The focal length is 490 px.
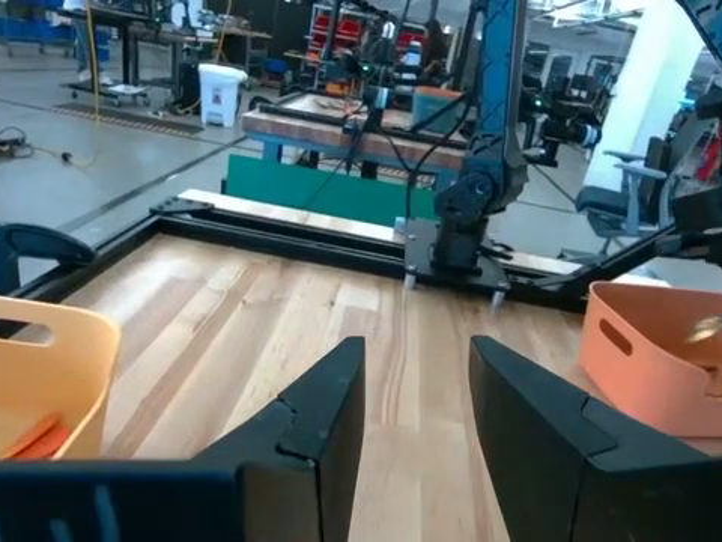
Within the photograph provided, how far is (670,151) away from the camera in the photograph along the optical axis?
260.8cm

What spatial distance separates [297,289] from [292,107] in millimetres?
1400

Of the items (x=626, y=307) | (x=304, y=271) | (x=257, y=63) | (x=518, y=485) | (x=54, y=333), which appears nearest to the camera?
(x=518, y=485)

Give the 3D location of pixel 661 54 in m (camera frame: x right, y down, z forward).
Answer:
(2.240, -1.612, 3.540)

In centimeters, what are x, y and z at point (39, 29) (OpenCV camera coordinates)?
(-333.3, -250.8, 514.6)

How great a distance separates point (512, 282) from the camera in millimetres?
589

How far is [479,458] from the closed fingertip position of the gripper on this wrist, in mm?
268

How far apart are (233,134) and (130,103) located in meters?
1.270

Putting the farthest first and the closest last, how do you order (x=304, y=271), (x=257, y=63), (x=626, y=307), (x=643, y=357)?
(x=257, y=63), (x=304, y=271), (x=626, y=307), (x=643, y=357)

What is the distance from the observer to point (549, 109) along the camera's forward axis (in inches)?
65.29

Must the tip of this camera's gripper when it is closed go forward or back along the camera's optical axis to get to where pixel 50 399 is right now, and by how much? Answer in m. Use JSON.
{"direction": "forward", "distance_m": 0.187}

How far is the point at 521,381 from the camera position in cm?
8.0

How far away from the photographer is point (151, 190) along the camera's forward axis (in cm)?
335.5

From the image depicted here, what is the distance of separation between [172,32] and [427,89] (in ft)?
12.784

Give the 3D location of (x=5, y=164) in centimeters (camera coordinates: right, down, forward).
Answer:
(-238.9, -71.2, 333.1)

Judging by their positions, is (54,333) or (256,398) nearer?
(54,333)

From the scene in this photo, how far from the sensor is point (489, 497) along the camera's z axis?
311 millimetres

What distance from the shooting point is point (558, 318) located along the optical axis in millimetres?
572

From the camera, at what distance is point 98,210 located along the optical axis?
2.915 m

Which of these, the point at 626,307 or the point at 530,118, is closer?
the point at 626,307

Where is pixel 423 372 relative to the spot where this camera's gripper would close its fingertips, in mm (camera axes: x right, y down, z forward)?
(41, 70, 319)

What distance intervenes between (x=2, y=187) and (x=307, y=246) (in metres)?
3.192

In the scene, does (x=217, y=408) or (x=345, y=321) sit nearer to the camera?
(x=217, y=408)

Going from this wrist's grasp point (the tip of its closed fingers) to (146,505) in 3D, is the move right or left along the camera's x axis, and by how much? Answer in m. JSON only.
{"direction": "left", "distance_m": 0.029}

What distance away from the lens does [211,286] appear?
0.507 metres

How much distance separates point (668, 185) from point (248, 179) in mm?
2200
